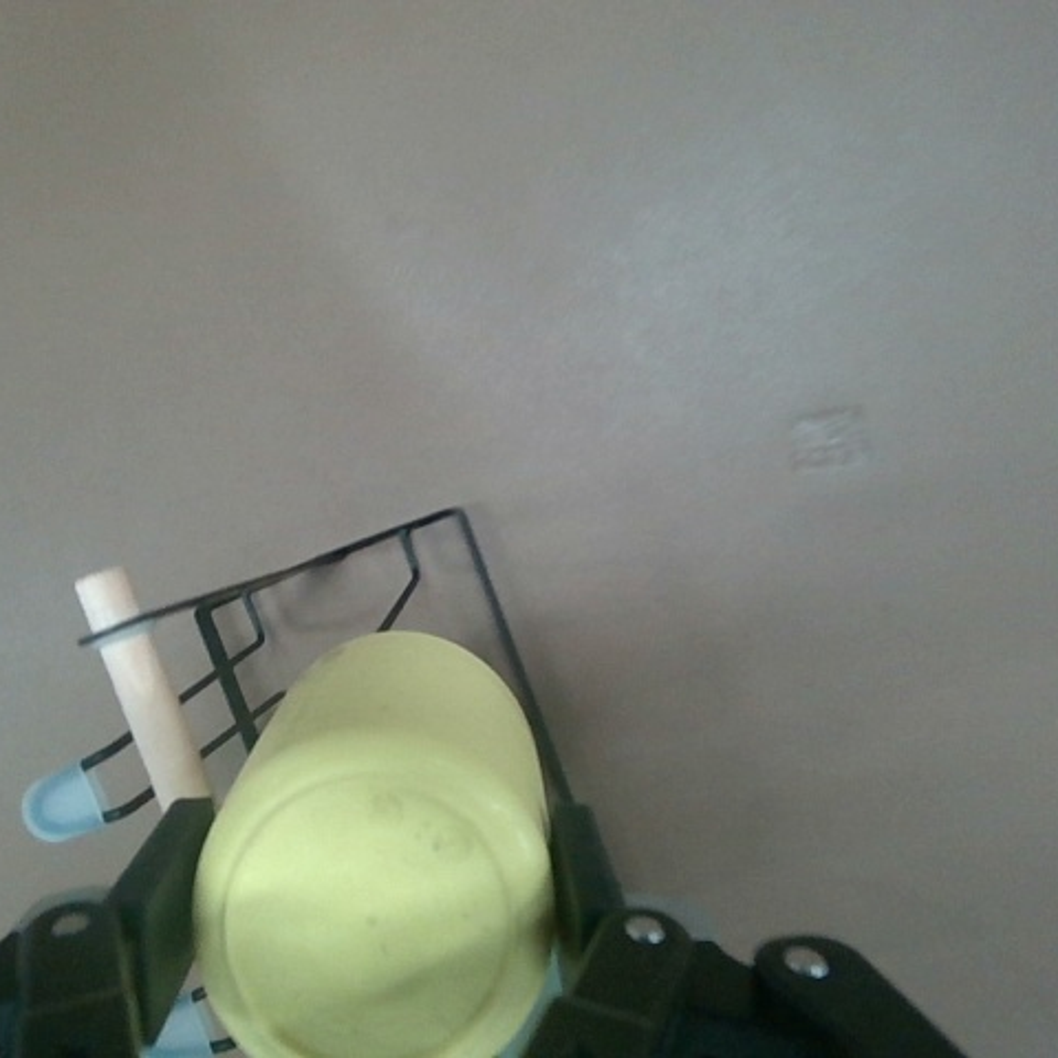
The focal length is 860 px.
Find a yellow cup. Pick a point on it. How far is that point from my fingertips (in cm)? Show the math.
Where the fingertips would meet: at (388, 843), depth ≈ 16.4 cm
Yellow cup: at (384, 730), depth ≈ 13.2 cm
Ahead = object depth - fingertip depth = 13.2 - 16.4 = -3.2 cm
Right of the fingertips ≈ 0.2 cm
Down from the fingertips ≈ -2.9 cm
Straight-line distance = √(ahead² + right² + down²) = √((-3.2)² + 0.2² + (-2.9)²) = 4.3 cm
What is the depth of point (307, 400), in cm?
37.8
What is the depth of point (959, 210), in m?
0.323
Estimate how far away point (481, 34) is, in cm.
35.2
